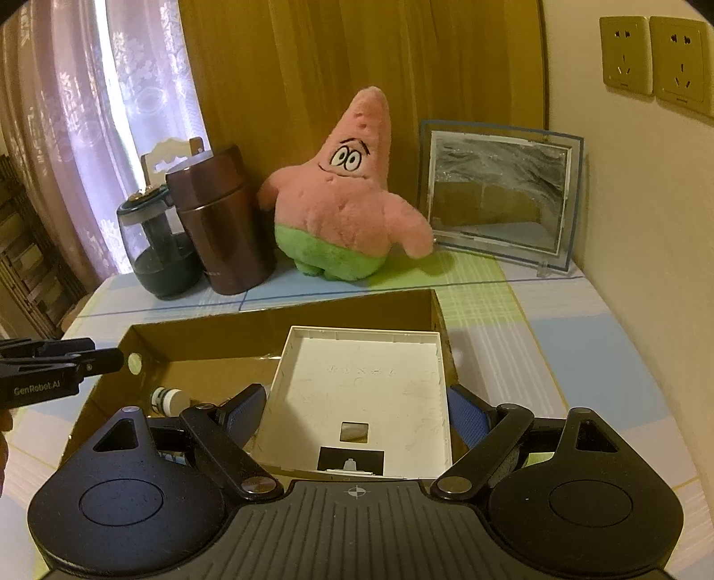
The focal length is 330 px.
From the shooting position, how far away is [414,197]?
45.5 cm

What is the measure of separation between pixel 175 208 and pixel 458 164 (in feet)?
1.301

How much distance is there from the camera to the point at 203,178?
1.181 ft

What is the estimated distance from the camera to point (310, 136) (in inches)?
16.33

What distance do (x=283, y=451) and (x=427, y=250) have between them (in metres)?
0.310

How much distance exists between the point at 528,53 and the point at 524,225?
25.9 centimetres

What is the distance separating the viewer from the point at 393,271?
427 mm

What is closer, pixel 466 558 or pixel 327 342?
pixel 466 558

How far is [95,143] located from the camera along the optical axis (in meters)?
1.059

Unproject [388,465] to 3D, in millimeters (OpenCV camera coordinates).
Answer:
(12, 58, 116)

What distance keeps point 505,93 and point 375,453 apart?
475 mm

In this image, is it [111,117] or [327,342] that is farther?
[111,117]

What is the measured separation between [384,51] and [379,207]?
22.1 cm

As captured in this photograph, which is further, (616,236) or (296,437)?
(616,236)

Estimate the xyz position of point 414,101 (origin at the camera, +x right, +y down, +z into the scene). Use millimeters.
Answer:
(77, -278, 381)

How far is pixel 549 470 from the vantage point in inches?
2.18

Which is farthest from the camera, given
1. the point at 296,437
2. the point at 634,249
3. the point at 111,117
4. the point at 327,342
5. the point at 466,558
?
the point at 111,117

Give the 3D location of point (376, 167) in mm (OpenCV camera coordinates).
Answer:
(24, -170, 378)

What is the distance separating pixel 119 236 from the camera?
1.379 metres

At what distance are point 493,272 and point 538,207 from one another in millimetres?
104

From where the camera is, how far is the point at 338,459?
117 millimetres

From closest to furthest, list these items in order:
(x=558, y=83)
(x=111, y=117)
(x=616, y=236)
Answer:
(x=616, y=236), (x=558, y=83), (x=111, y=117)

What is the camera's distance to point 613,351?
27.0 centimetres
